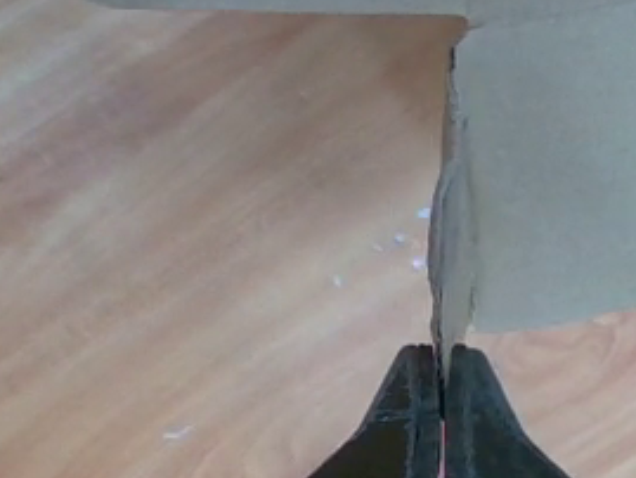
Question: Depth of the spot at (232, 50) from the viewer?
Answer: 21.0 centimeters from the camera.

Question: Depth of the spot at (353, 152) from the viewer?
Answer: 21.9 centimeters from the camera.

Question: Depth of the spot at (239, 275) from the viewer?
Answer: 22.8 centimeters from the camera.

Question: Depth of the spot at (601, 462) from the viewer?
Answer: 25.2 centimeters from the camera.

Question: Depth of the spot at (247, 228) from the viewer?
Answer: 22.4 centimeters from the camera.

